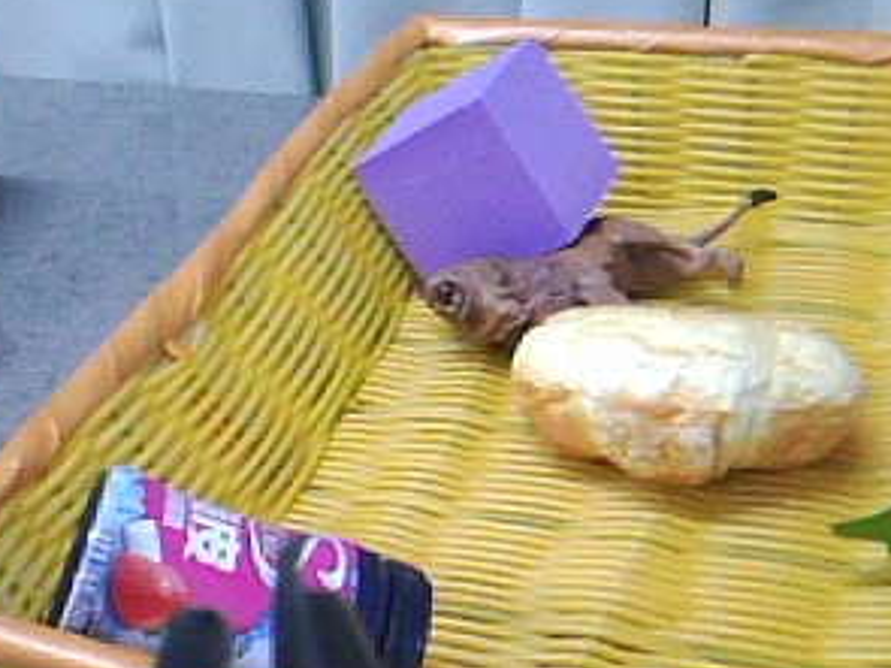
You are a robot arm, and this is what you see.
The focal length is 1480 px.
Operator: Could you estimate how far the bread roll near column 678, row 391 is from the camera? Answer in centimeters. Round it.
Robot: ~40 cm.
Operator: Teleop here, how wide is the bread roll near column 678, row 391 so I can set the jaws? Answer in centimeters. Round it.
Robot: ~5 cm.
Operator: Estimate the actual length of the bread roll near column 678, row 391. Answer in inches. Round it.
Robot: ~4 in.
